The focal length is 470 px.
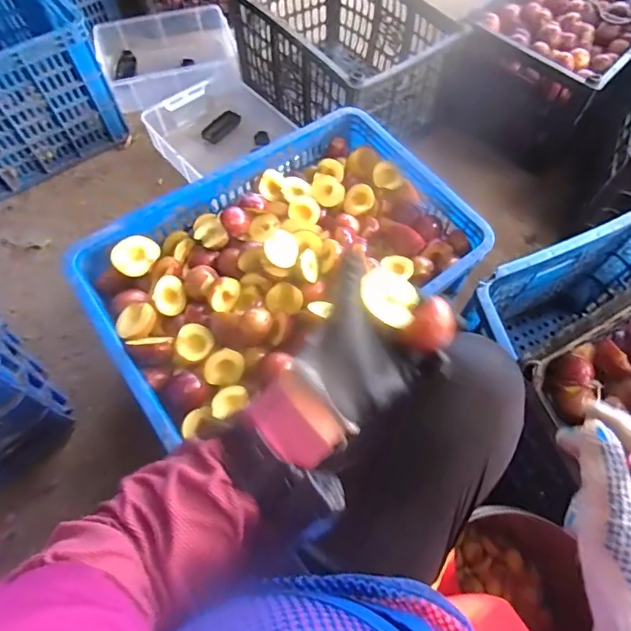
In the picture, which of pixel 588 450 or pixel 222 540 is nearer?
pixel 588 450

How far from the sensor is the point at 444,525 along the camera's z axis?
480mm

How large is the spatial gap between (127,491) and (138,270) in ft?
1.392

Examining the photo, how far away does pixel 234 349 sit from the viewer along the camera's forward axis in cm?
65.1

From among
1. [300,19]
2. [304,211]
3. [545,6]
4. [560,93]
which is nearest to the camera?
[304,211]

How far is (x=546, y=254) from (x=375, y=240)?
0.869 ft

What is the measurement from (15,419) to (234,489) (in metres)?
0.579

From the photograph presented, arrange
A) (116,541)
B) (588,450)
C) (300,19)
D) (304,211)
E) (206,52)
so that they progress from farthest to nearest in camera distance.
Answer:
(206,52)
(300,19)
(304,211)
(116,541)
(588,450)

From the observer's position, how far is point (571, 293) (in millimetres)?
978

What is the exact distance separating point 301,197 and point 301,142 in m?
0.125

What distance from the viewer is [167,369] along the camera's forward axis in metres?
0.652

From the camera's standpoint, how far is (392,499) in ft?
1.555

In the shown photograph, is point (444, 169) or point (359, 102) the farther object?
point (444, 169)

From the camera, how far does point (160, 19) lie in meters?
1.288

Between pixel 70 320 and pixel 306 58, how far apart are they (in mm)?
755

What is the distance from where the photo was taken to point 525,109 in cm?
99.1

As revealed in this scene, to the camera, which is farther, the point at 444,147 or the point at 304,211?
the point at 444,147

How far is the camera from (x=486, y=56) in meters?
0.977

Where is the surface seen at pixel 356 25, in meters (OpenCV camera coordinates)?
(0.118, -0.833, 1.265)

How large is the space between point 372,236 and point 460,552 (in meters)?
0.508

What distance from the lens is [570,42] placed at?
3.154 feet

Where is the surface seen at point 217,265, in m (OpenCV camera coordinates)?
(-0.146, -0.078, 0.715)

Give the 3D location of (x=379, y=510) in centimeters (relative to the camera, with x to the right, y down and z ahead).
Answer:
(6.4, 18.6, 47.1)
